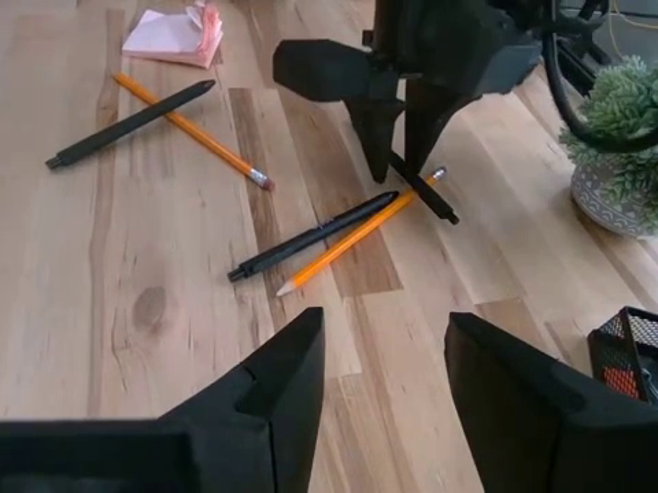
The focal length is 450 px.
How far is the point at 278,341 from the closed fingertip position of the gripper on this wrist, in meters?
0.035

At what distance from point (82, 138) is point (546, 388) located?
35.0 cm

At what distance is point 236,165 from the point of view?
33.0cm

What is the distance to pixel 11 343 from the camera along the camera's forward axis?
228 mm

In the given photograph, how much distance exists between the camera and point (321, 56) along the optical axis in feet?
0.863

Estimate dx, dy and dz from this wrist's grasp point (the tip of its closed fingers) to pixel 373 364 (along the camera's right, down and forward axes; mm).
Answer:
(10, 49, 142)

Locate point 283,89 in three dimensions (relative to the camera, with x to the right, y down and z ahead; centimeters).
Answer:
(-4.2, -14.4, 40.8)

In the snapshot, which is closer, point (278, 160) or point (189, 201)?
point (189, 201)

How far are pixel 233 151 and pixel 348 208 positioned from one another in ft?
0.332

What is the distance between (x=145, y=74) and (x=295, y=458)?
396mm

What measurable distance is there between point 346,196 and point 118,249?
15.8cm

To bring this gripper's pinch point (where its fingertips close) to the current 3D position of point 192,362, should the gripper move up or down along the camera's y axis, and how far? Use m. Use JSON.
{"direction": "down", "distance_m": 0.043}

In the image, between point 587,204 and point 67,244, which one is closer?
point 67,244

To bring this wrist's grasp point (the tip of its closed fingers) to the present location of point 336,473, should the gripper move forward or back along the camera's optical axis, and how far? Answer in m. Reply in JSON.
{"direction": "forward", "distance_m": 0.104}

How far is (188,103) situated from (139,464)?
0.378m

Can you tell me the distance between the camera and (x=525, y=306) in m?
0.295

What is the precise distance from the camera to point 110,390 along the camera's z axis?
0.221 meters

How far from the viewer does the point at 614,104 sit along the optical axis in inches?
11.31

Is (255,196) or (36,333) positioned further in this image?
(255,196)

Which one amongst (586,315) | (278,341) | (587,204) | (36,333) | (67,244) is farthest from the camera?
(587,204)

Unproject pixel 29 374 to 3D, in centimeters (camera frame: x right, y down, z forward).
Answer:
(-14.5, 6.2, 22.0)

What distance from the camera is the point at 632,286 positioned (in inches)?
12.65

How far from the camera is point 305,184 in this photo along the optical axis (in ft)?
1.096

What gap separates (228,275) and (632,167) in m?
0.277

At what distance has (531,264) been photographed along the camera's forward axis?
0.319 metres

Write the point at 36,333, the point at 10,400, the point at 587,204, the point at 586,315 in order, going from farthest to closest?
the point at 587,204 > the point at 586,315 > the point at 36,333 > the point at 10,400

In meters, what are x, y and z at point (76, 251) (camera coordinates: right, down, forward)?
(-0.149, 0.003, 0.267)
